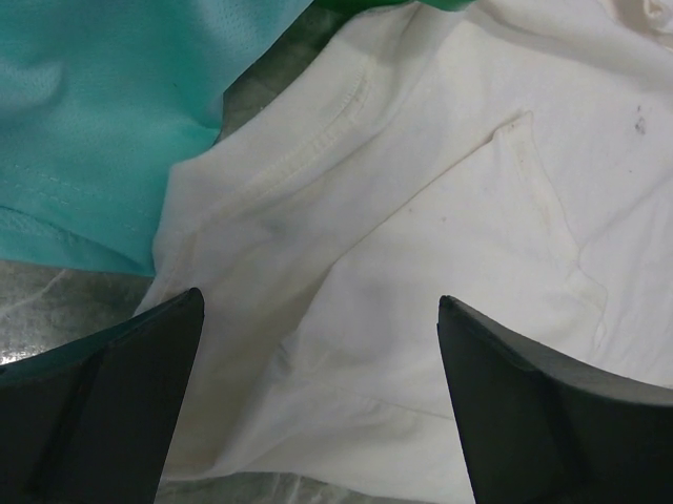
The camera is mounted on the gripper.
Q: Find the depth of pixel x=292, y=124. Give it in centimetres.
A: Close to 17.7 cm.
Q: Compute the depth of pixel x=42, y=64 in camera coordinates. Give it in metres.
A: Somewhere near 0.114 m.
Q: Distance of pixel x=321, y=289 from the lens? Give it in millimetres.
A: Looks like 191 mm.
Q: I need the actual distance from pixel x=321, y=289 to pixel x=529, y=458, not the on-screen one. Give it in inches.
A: Straight line: 4.8 in.
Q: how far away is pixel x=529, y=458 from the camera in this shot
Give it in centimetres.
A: Approximately 7.8 cm.
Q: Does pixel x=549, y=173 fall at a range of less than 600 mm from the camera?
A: Yes.
